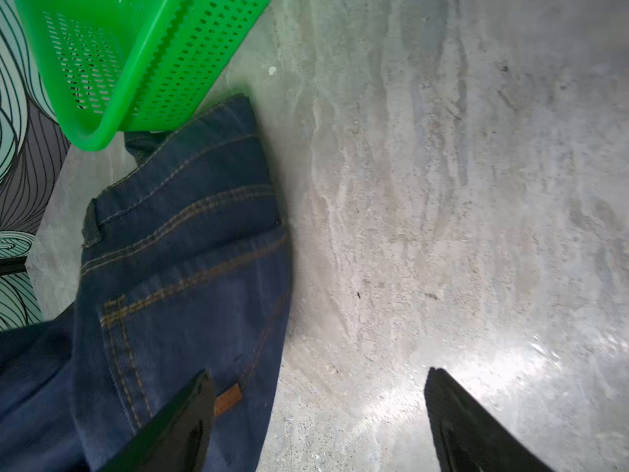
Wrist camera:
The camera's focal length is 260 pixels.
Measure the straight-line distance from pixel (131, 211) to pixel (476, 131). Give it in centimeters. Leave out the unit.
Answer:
27.4
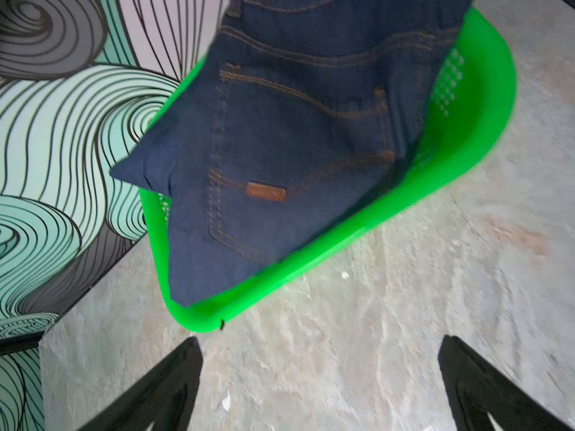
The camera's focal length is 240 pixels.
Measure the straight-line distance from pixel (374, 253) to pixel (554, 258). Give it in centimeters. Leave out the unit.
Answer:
15.5
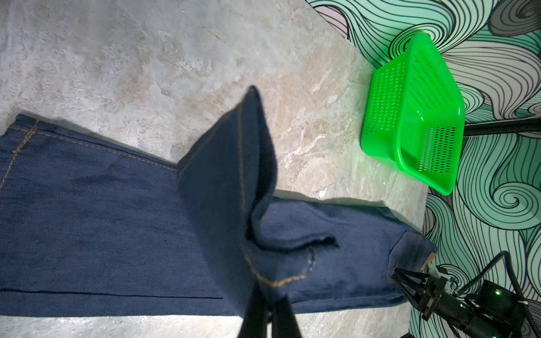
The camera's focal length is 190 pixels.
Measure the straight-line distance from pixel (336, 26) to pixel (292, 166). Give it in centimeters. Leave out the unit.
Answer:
29.5
